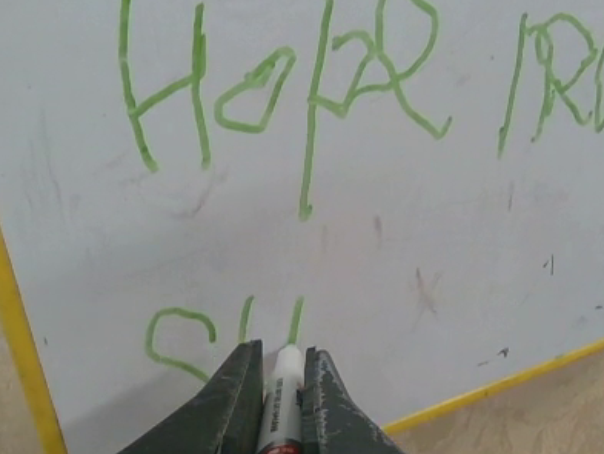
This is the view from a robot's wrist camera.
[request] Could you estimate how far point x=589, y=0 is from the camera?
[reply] 19.1 cm
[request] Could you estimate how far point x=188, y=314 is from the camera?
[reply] 17.0 cm
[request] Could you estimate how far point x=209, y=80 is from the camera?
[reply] 14.9 cm
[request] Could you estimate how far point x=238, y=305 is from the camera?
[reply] 17.6 cm
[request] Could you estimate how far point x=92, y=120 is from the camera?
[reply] 14.1 cm
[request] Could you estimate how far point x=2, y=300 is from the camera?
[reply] 14.7 cm
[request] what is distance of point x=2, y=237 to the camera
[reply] 14.2 cm
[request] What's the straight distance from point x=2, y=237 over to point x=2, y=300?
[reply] 1.7 cm
